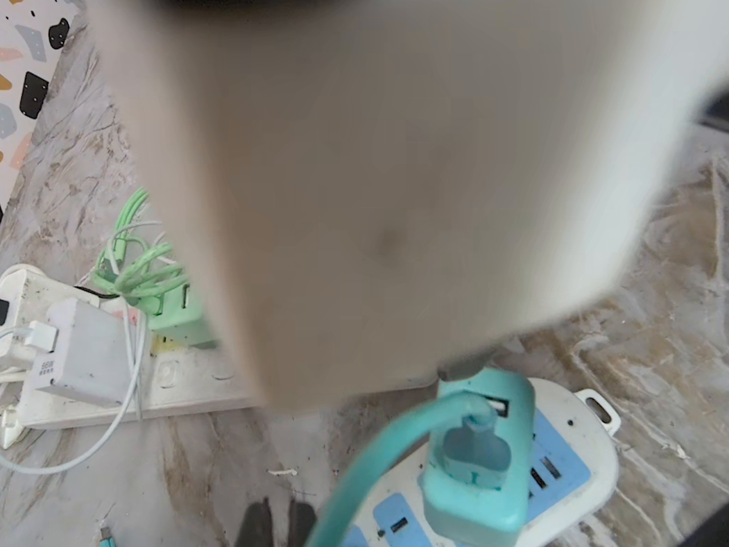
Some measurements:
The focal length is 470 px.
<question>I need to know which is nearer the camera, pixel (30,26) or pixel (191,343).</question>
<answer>pixel (191,343)</answer>
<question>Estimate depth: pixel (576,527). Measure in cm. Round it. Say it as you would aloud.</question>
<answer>twenty-one centimetres</answer>
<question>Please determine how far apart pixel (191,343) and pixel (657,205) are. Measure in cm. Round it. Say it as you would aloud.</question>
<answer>twenty-four centimetres</answer>
